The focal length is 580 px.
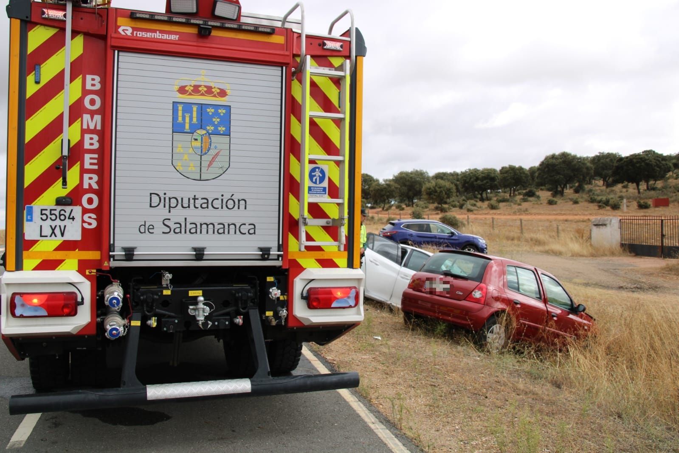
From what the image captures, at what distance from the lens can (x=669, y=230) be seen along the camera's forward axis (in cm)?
3091

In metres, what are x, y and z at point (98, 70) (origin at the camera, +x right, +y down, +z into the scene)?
(-1.71, -1.10, 4.14)

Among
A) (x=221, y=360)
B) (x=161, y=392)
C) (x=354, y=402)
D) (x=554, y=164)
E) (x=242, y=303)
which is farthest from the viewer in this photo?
(x=554, y=164)

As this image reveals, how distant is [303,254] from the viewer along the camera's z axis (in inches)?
182

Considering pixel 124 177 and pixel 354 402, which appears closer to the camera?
pixel 124 177

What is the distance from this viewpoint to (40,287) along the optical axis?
3.91 m

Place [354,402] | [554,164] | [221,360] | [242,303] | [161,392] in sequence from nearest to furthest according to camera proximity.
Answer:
1. [161,392]
2. [242,303]
3. [354,402]
4. [221,360]
5. [554,164]

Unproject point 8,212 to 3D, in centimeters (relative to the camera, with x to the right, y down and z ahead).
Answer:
(-222, -10, 392)

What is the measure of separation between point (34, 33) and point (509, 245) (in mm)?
25474

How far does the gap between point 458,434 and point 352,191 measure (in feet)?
6.91

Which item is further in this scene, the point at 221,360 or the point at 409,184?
the point at 409,184

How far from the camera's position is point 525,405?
5383 millimetres

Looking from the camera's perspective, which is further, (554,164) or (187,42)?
(554,164)

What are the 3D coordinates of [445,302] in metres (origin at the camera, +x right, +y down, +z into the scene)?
(1.45, 1.04, 8.00)

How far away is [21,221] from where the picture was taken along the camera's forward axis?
12.9ft

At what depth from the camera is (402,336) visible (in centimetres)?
809

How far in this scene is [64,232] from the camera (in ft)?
13.3

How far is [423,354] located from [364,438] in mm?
2585

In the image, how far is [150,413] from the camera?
4.92 metres

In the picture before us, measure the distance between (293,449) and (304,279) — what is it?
1249mm

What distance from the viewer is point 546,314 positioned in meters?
8.16

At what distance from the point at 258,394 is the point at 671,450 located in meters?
3.30

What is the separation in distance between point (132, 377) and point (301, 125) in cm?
216
